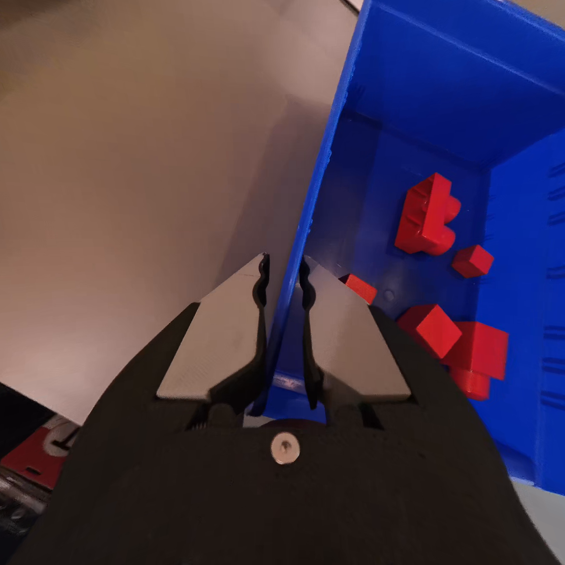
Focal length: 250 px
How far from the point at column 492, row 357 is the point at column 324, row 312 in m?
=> 0.178 m.
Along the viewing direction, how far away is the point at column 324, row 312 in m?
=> 0.091 m.
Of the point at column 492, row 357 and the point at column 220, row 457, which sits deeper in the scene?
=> The point at column 492, row 357.
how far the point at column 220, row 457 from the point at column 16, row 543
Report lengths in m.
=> 0.285 m.
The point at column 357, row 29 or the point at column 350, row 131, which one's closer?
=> The point at column 357, row 29.
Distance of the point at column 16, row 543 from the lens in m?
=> 0.189 m.
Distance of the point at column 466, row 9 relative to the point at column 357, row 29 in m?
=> 0.104 m.
